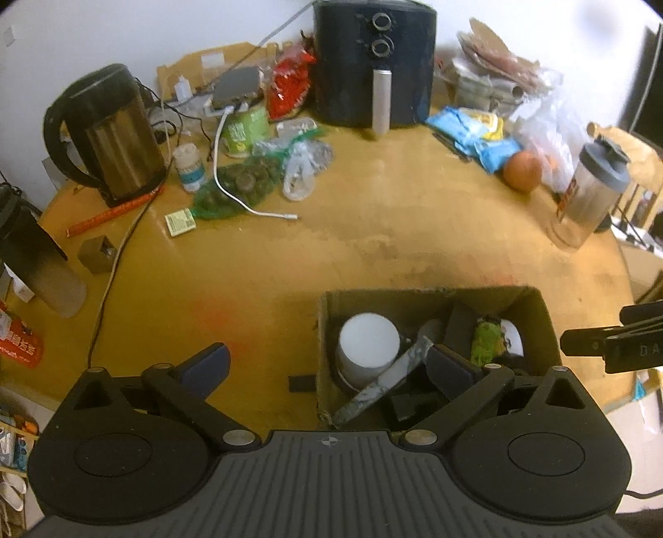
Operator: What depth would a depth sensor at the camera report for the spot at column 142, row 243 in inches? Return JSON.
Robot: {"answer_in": 17}
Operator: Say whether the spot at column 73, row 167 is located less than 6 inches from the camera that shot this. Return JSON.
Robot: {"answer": false}
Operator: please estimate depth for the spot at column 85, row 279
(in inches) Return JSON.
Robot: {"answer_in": 15}
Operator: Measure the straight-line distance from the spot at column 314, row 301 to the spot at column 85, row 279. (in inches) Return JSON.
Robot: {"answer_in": 15}
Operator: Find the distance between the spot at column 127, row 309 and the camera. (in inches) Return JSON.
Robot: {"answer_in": 14}
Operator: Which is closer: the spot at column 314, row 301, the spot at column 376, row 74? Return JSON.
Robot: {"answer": "spot at column 314, row 301"}
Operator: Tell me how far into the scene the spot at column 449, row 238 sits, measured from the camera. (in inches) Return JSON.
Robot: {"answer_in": 16}
